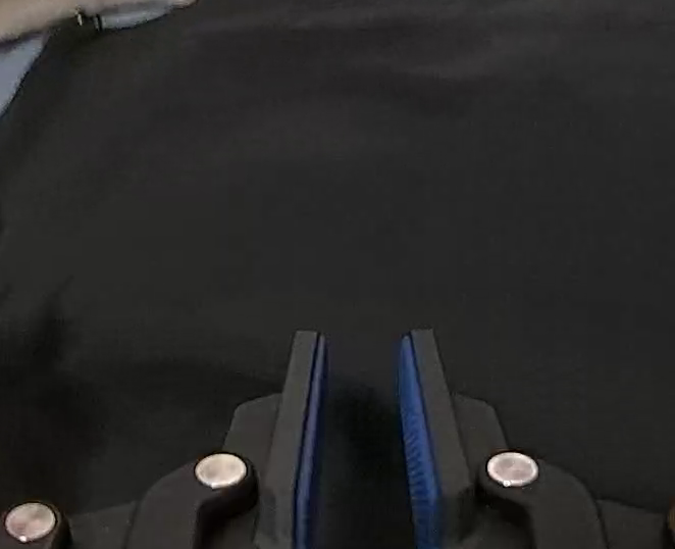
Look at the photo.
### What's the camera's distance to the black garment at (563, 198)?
6.8 in

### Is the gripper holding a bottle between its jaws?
No, it isn't.

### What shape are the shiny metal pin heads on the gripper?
The shiny metal pin heads are round.

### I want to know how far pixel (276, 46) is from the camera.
9.7 in

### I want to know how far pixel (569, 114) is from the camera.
7.4 in

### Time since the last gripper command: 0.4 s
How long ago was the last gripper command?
0.4 s ago

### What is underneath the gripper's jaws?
Black fabric is under them.

